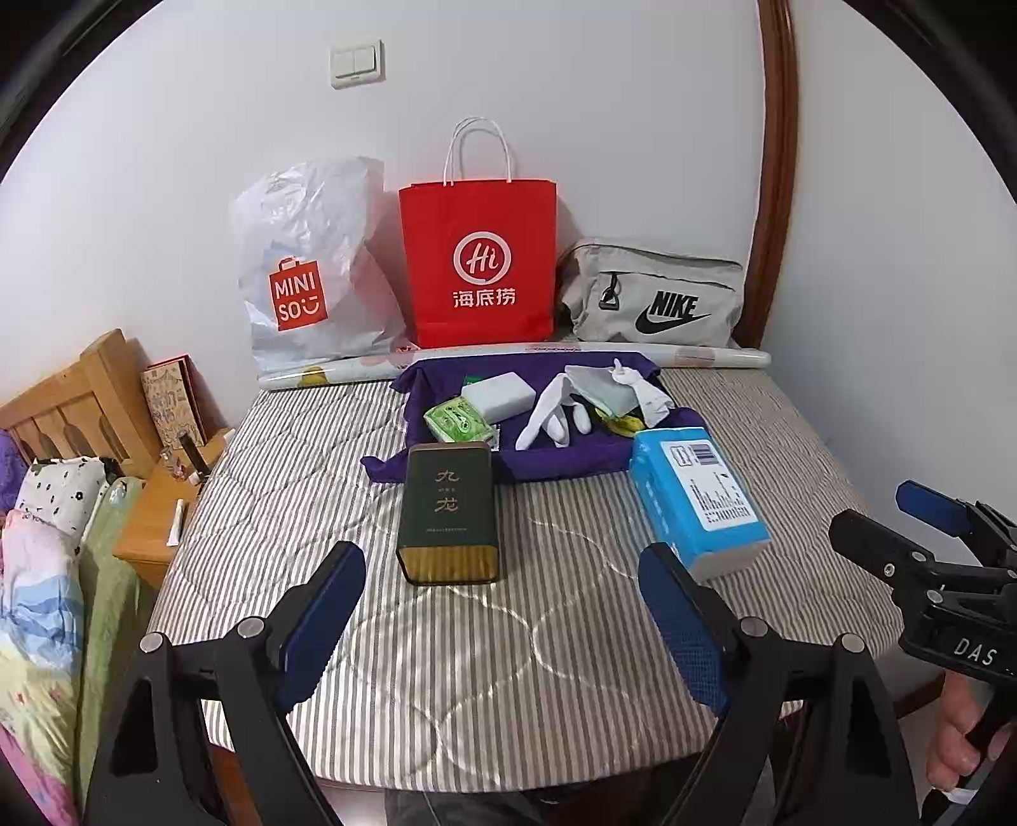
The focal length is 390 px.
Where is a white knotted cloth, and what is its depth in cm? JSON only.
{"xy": [646, 391], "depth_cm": 43.9}
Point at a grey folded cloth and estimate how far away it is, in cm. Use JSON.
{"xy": [601, 388], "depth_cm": 44.2}
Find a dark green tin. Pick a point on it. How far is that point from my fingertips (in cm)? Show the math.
Where the fingertips would meet: pixel (501, 543), depth ≈ 13.1 cm
Dark green tin: pixel (449, 512), depth ≈ 30.7 cm
Forward = object depth - fingertip depth = 30.7 - 13.1 = 17.6 cm
Right of the fingertips ≈ -4.2 cm
Down from the fingertips ≈ 2.2 cm
Straight-line distance = √(forward² + right² + down²) = √(17.6² + (-4.2)² + 2.2²) = 18.2 cm
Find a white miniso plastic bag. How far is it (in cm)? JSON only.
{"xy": [306, 274], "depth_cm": 45.9}
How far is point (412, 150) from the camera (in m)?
0.500
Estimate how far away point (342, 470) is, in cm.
43.2
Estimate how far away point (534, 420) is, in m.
0.438
